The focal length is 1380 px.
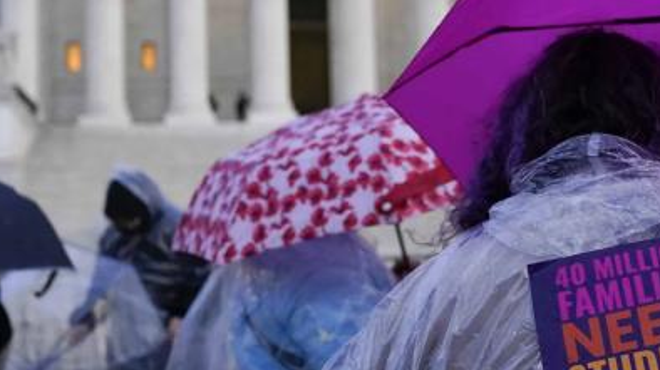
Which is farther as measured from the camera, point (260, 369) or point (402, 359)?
point (260, 369)

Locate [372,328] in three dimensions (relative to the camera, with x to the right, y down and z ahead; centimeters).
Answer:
(8, 26, 250)

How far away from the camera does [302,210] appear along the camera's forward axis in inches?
204

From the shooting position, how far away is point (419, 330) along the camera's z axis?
233cm

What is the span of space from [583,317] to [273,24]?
36156 millimetres

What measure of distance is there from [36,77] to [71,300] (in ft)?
100

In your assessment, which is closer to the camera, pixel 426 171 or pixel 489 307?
pixel 489 307

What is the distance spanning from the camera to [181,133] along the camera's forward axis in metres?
36.2

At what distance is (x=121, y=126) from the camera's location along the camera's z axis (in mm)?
36490

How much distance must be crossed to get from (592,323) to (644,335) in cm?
8

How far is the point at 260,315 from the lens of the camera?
5234 mm

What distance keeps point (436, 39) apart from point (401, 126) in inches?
69.7

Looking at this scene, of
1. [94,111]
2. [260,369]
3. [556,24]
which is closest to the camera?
[556,24]

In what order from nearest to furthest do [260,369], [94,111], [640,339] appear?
1. [640,339]
2. [260,369]
3. [94,111]

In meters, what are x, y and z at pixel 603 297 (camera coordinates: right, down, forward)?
(0.42, 0.17, 2.13)

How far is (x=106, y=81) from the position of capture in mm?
37371

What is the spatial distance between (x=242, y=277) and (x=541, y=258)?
3.35m

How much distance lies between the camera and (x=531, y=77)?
8.64ft

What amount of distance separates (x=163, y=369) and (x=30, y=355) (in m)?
0.85

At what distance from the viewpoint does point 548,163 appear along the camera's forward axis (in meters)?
2.43

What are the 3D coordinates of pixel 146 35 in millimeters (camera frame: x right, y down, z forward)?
(-5452, -4456, 41654)

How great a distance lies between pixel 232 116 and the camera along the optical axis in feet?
136

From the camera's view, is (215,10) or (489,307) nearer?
(489,307)
